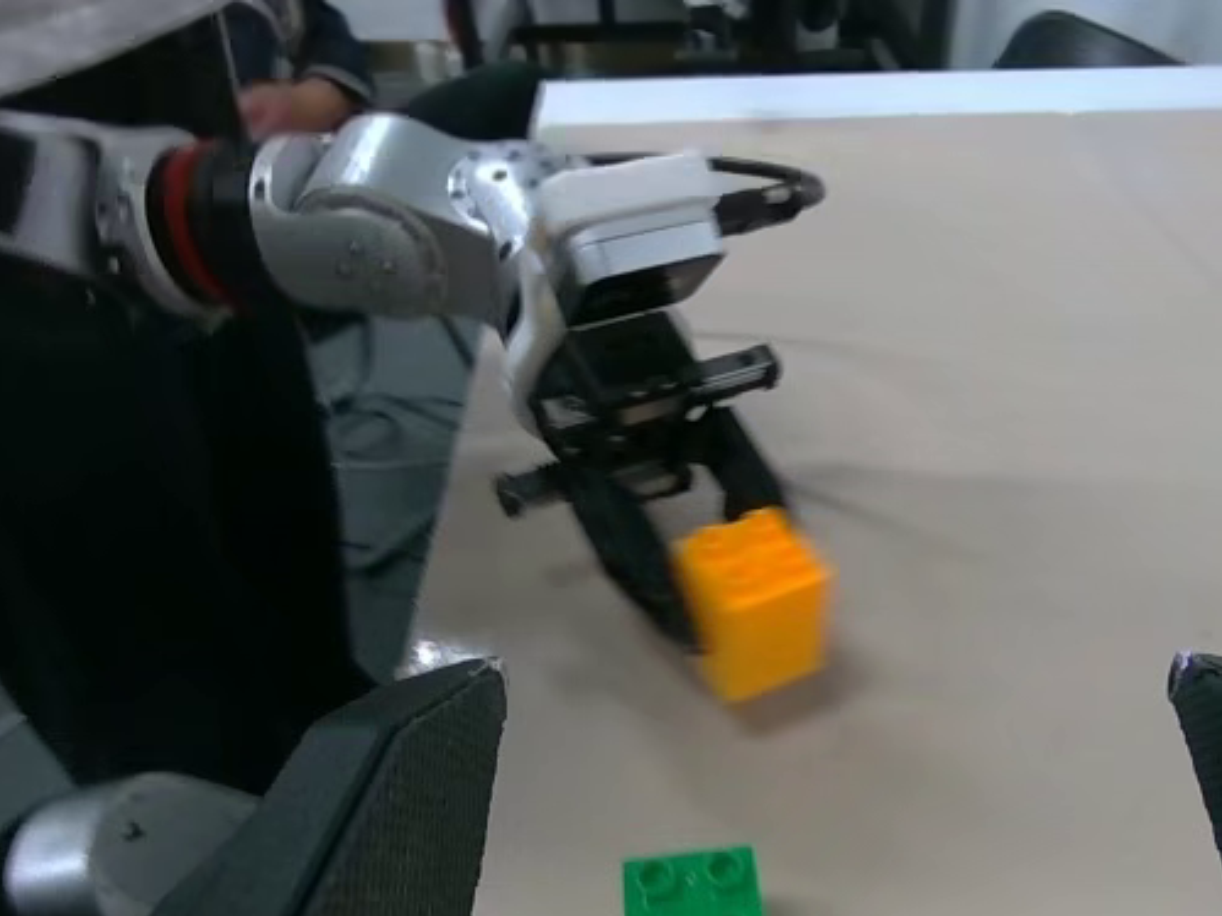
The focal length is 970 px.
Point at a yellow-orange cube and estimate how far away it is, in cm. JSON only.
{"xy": [753, 576], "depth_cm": 26.8}
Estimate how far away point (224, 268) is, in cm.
33.2
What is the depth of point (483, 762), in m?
0.092
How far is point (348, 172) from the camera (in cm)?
30.6
